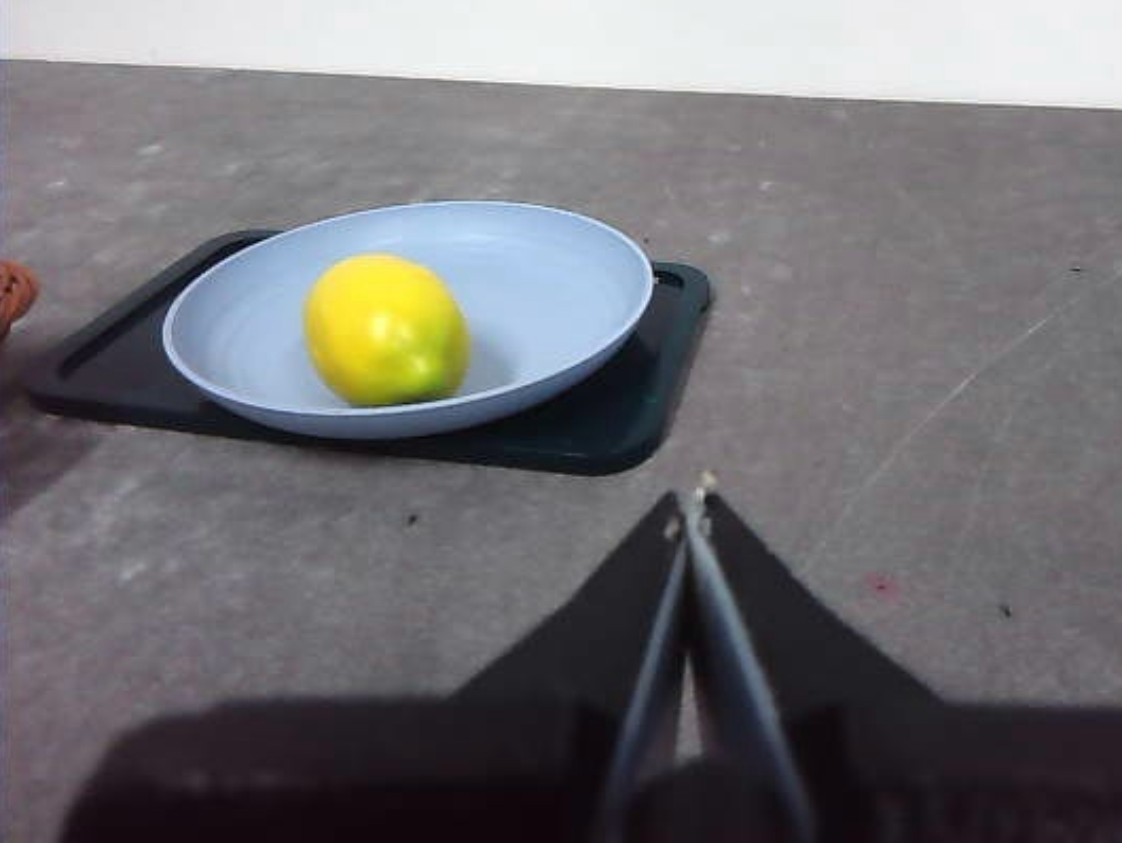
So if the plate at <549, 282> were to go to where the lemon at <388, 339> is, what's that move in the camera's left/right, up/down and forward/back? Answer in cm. left 4.1, down 2.6 and back 11.3
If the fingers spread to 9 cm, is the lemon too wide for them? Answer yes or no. no
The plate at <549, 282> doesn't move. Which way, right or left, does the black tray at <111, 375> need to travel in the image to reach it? right
